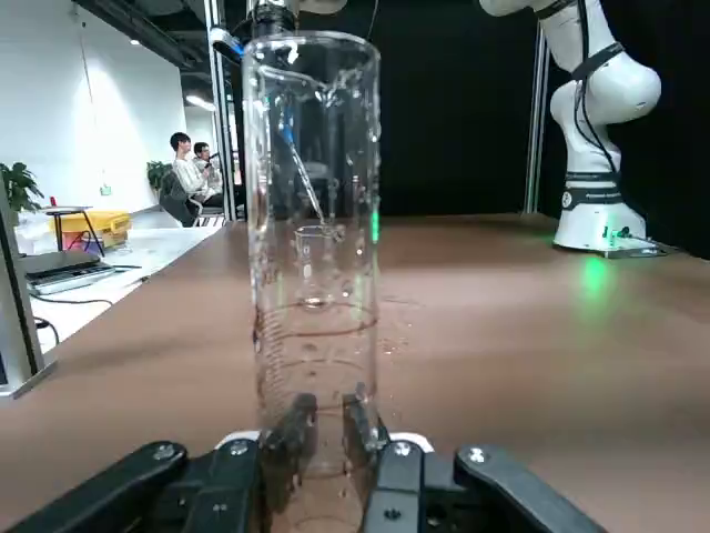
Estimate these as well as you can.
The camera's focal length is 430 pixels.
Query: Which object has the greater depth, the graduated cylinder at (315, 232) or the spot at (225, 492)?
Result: The graduated cylinder at (315, 232).
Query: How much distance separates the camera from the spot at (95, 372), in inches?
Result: ~19.4 inches.
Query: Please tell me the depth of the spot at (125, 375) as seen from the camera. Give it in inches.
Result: ~19.1 inches.
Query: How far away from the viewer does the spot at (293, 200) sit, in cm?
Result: ~10.8 centimeters.
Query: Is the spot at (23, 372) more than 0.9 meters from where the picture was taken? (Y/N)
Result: N.
